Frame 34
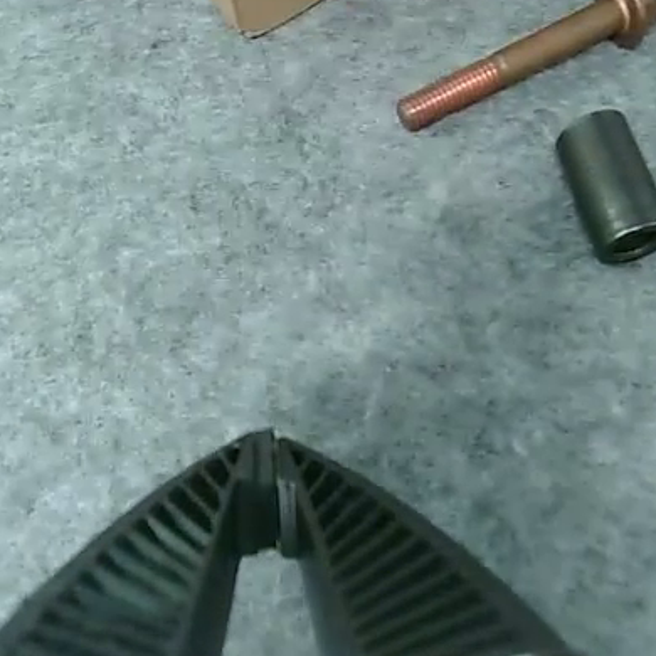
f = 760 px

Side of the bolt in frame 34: right.
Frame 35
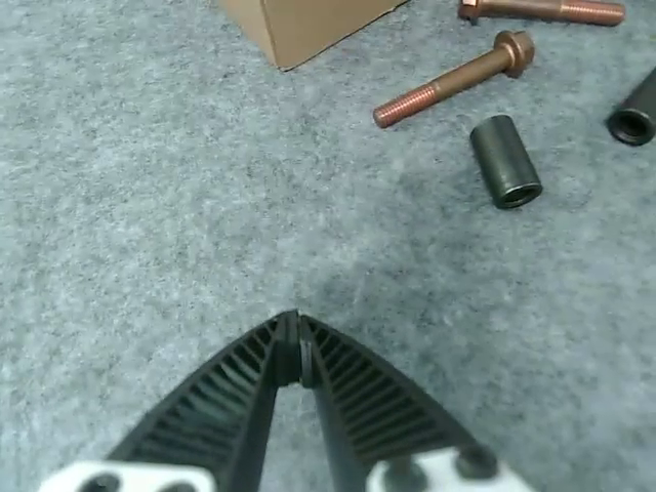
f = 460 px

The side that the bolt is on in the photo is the right.
